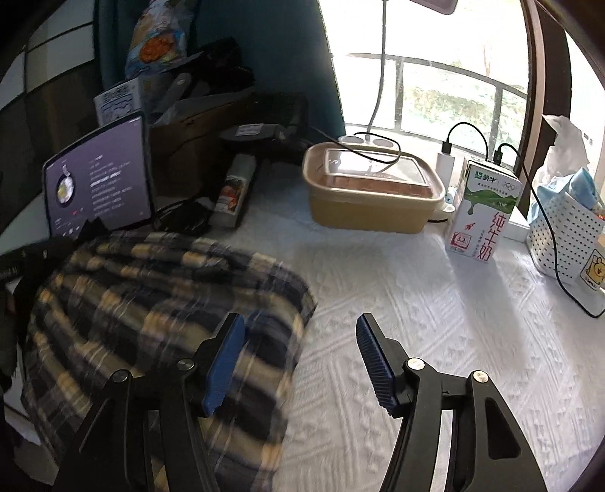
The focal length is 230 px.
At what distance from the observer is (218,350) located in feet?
0.269

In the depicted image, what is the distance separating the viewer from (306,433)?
0.384 feet

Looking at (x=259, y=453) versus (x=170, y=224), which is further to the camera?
(x=170, y=224)

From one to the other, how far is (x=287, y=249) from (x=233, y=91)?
0.974 ft

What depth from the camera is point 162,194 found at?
29.3 centimetres

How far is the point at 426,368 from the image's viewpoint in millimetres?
70

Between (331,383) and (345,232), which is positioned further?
(345,232)

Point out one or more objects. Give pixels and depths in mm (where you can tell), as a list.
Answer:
- lidded tan food box (373, 189): 222 mm
- milk carton (484, 212): 181 mm
- white textured cloth (435, 322): 167 mm
- lit tablet (100, 174)
- plaid pants (159, 303): 130 mm
- white perforated basket (563, 242)

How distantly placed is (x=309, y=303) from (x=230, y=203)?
150 millimetres

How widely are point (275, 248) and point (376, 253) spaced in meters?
0.104

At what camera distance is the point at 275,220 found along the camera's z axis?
279mm

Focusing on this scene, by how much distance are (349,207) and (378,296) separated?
0.095m

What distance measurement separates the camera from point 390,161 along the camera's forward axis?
24.8 cm

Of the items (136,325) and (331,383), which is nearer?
(136,325)

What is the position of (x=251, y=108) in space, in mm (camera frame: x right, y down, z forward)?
(-71, -223, 285)

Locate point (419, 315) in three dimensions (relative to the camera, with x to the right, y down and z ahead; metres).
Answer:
(0.101, 0.047, 0.174)

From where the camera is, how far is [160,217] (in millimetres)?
267

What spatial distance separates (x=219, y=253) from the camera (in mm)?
153
